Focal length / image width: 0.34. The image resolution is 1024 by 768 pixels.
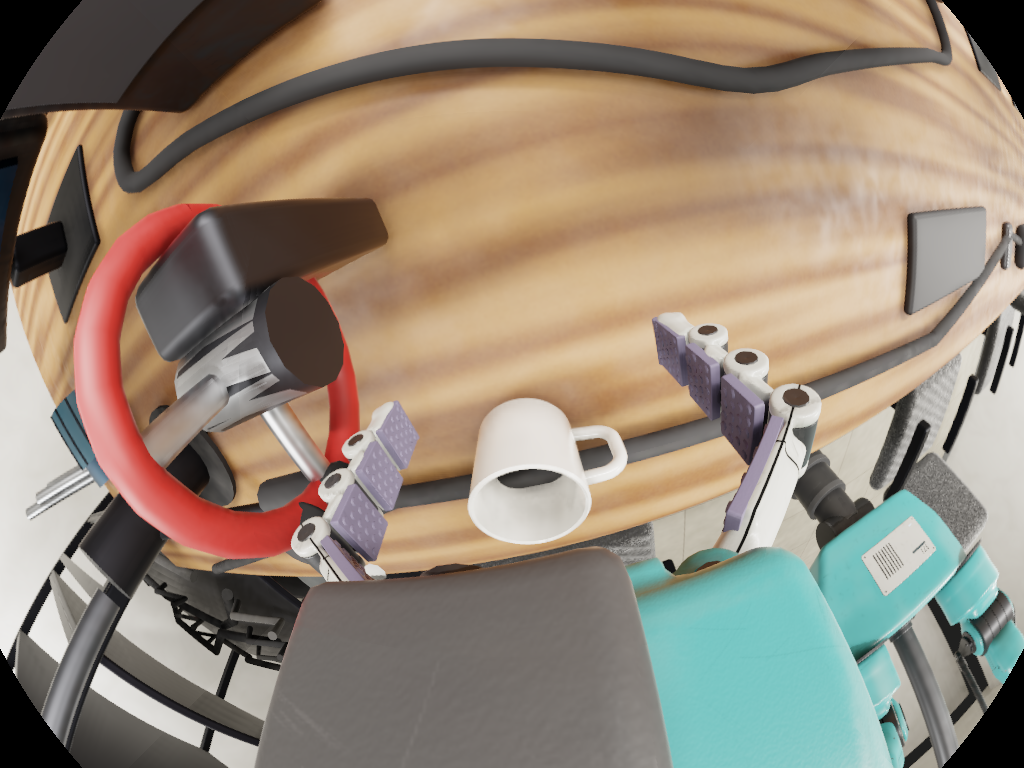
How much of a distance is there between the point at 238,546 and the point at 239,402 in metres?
0.053

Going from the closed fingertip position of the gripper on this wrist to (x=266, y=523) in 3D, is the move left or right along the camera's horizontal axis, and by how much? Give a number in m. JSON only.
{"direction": "left", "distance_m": 0.096}

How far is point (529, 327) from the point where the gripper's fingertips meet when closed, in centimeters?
12.8

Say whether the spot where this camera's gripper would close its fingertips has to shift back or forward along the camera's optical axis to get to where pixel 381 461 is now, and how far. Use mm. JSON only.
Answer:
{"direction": "back", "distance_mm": 26}

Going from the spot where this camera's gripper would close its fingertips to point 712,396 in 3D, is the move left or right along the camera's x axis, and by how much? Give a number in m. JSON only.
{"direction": "right", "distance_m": 0.058}

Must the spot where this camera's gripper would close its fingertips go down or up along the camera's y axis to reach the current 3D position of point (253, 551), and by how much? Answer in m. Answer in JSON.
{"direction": "down", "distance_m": 0.059}

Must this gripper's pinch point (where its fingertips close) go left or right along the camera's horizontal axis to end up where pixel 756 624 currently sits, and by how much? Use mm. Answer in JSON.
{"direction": "right", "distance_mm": 21}

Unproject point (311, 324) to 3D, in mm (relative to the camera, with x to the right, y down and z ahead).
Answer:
(-75, -22, 113)

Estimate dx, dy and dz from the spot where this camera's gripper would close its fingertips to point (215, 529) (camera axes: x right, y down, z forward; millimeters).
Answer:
(-100, 47, -76)

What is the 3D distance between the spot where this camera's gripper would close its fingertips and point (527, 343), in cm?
13.1

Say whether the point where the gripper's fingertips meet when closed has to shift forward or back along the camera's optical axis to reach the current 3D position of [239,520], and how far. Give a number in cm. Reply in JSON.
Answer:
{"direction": "back", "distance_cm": 6.4}

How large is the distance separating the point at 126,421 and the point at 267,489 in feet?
0.349

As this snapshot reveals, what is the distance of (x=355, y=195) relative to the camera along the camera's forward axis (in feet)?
0.706

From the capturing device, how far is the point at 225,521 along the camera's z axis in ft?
0.260

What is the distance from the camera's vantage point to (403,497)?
321 millimetres

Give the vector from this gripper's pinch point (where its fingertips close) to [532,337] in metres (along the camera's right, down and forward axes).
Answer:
(0.010, -0.036, 0.124)

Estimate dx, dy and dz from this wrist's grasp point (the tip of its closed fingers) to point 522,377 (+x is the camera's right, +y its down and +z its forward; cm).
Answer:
(0.2, -0.4, 14.1)

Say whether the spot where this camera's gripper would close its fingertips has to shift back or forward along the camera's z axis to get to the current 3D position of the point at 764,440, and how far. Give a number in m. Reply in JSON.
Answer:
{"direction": "back", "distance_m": 0.086}

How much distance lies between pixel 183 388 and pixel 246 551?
0.075 m

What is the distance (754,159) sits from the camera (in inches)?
7.66
